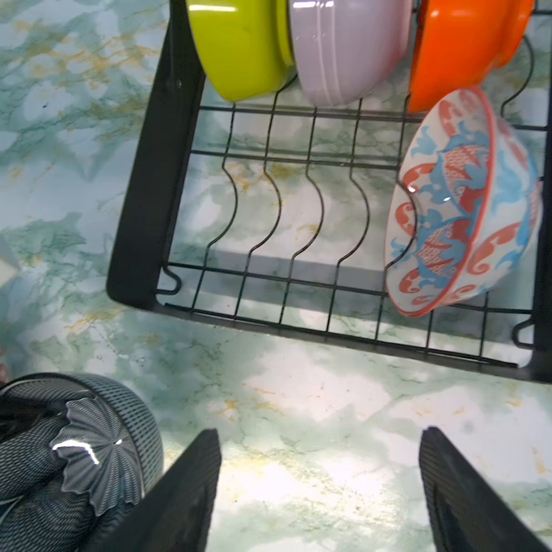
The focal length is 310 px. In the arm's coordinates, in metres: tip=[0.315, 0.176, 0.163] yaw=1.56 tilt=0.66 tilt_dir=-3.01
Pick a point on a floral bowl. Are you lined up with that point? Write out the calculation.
Floral bowl: pixel (469, 185)
Where the gripper would land, going straight down: (332, 378)
Error right in the picture ≈ 0.097 m
Error up in the picture ≈ 0.127 m
Picture right, in the arm's axes = (cos(yaw), sin(yaw)) = (cos(1.56), sin(1.56)) = (0.011, 1.000)
Picture up, in the arm's axes = (-sin(yaw), cos(yaw)) = (-1.000, 0.011)
Move = error right × picture right + error up × picture up = 0.097 × (0.011, 1.000) + 0.127 × (-1.000, 0.011) = (-0.126, 0.098) m
Goal = tip + move = (0.315, 0.176) + (-0.126, 0.098) = (0.189, 0.274) m
Length of the move = √((-0.126)² + 0.098²) = 0.160 m
Lined up (within 0.02 m)? 0.160 ≥ 0.02, so no
